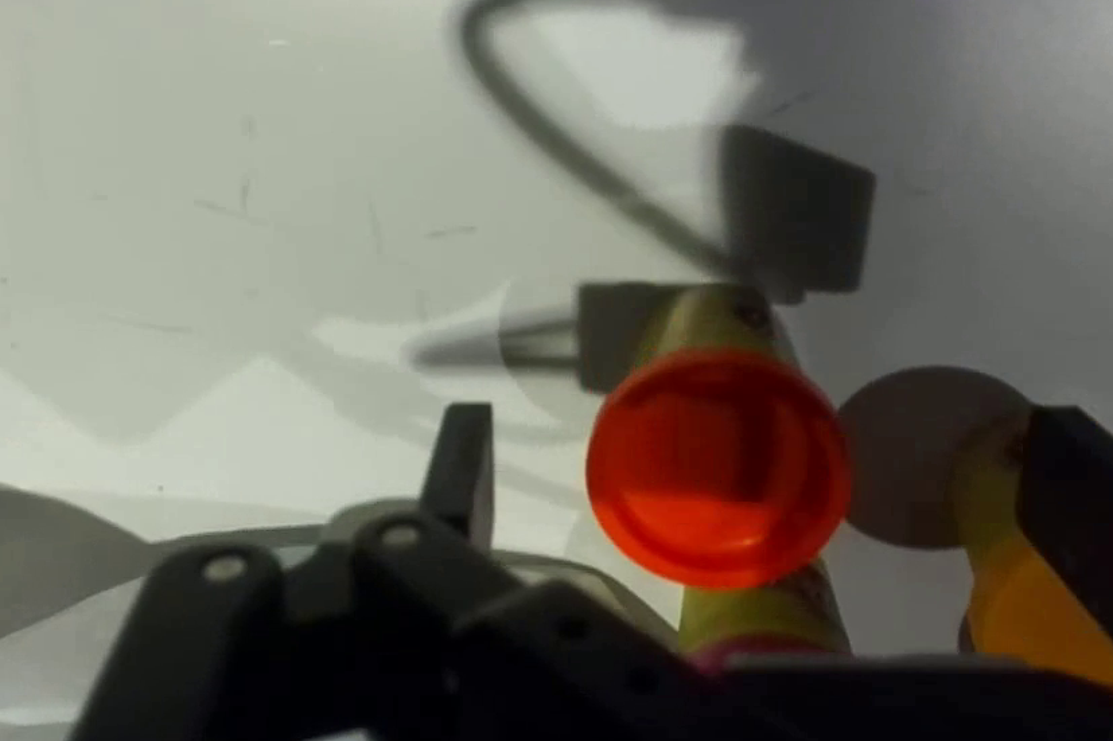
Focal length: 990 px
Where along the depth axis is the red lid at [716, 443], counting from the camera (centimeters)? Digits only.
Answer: 19.1
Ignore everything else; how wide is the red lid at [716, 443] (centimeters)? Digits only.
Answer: 5.0
